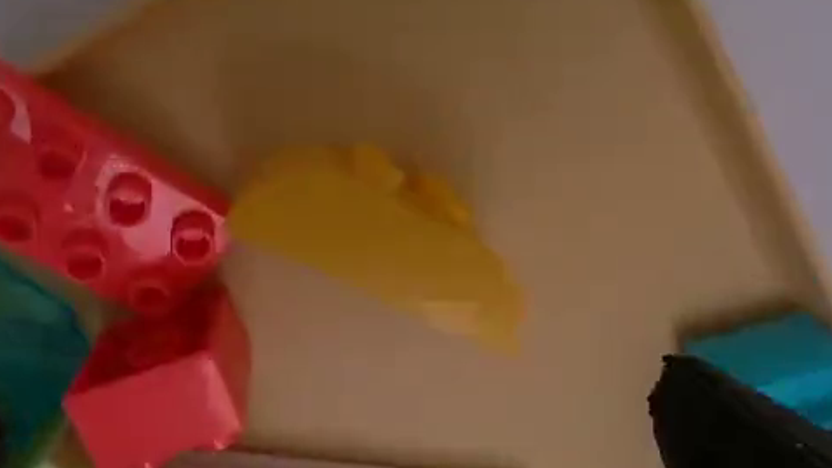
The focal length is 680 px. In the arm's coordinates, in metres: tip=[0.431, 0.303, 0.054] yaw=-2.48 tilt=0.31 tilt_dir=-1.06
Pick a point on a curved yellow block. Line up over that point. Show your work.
Curved yellow block: pixel (373, 235)
Spot straight below the gripper: (319, 292)
Offset right in the picture ≈ 0.011 m
Offset up in the picture ≈ 0.011 m
Picture right, in the arm's axes = (cos(yaw), sin(yaw)) = (cos(-2.48), sin(-2.48)) = (-0.789, -0.614)
Picture up, in the arm's axes = (-sin(yaw), cos(yaw)) = (0.614, -0.789)
Move = offset right * picture right + offset up * picture up = 0.011 * (-0.789, -0.614) + 0.011 * (0.614, -0.789) = (-0.002, -0.015) m
New position = tip + move = (0.431, 0.303) + (-0.002, -0.015) = (0.429, 0.288) m
Length of the move = sqrt((-0.002)^2 + (-0.015)^2) = 0.015 m
Already lined up (within 0.02 m)? 0.015 < 0.02, so yes
